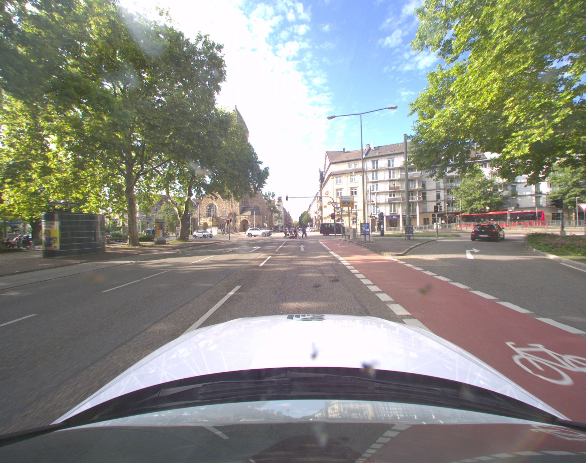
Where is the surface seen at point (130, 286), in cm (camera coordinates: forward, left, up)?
(674, 456, -153)

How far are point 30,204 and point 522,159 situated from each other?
43644 millimetres

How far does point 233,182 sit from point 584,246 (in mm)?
29263

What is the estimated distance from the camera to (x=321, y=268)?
27.5 feet

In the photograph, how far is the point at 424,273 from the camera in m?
6.82

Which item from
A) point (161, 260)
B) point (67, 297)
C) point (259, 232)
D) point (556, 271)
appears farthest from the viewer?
point (259, 232)

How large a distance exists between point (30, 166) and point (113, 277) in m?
15.1

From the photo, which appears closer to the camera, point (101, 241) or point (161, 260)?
point (161, 260)

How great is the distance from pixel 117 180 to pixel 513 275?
3115 centimetres

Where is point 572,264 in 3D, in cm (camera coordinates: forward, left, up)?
(791, -1012, -116)

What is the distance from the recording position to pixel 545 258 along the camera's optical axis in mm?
9191

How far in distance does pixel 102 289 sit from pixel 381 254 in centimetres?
1086

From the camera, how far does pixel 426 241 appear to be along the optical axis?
57.3 ft

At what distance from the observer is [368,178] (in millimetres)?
57555

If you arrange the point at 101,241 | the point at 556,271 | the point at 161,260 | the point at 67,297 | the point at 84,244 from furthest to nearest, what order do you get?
the point at 101,241
the point at 84,244
the point at 161,260
the point at 556,271
the point at 67,297

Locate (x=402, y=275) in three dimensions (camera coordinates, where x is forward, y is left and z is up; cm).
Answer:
(670, -324, -129)

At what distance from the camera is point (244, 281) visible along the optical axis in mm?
6694

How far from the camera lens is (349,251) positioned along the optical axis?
13.7 meters

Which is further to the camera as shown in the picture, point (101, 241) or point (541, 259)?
point (101, 241)

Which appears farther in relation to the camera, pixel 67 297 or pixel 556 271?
pixel 556 271

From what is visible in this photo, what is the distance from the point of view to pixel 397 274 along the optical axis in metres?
6.86

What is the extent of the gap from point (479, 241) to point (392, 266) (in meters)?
14.3

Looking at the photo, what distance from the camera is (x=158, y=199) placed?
3744 centimetres
